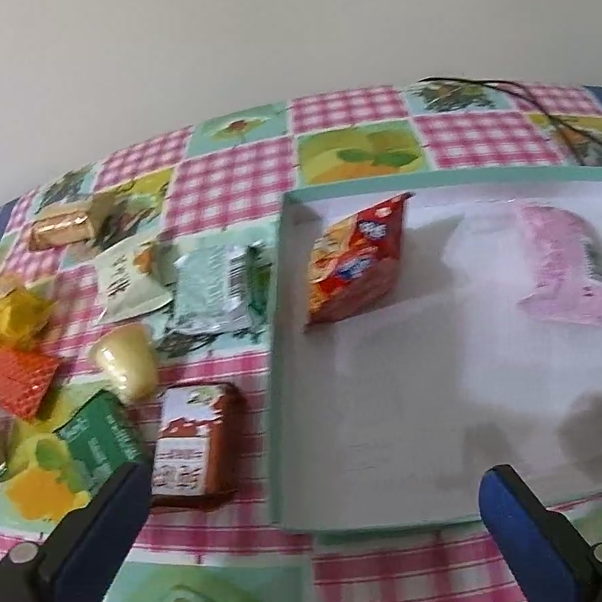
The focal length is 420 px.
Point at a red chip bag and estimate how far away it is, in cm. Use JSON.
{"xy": [354, 262], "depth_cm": 20.5}
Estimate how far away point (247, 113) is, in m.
0.425
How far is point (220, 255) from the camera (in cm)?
27.0
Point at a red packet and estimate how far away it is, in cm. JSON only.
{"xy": [14, 374], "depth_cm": 27.7}
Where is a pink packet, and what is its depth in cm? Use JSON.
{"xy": [574, 289], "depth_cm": 19.0}
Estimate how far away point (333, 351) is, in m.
0.241
